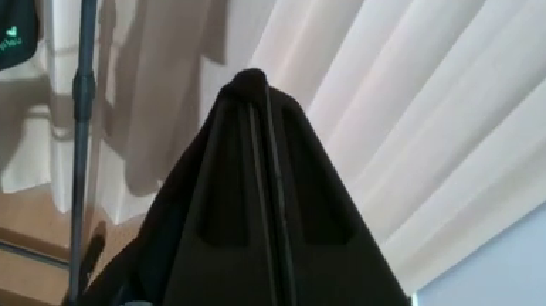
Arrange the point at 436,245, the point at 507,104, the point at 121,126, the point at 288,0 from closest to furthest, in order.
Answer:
the point at 288,0 → the point at 507,104 → the point at 121,126 → the point at 436,245

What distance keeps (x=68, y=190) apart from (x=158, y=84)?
0.52 metres

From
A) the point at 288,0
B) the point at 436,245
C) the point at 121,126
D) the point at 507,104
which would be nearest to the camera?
the point at 288,0

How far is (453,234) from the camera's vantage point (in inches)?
50.87

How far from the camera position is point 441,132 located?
1.02 metres

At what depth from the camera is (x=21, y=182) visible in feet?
4.25

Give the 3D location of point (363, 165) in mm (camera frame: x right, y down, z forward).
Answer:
(211, 27, 1126)

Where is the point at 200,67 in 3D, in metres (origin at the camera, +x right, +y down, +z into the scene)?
(-0.160, -0.188, 0.990)

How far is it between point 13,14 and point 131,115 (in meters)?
0.34

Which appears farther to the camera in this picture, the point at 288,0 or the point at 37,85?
the point at 37,85

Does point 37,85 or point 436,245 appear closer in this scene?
point 37,85

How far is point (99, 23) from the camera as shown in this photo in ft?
3.04

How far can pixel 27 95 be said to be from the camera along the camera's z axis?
1.05m

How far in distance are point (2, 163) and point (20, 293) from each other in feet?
1.16

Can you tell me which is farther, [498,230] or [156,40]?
[498,230]

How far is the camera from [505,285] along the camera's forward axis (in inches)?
46.57

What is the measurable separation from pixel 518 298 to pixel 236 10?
0.91 meters

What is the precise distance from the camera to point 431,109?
3.191 feet

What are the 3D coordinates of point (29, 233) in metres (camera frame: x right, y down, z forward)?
(-0.712, 0.236, 1.287)

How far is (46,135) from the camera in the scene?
118.8 cm

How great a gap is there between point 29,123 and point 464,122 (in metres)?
1.03

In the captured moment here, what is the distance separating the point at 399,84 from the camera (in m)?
0.94

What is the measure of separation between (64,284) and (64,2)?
789 millimetres
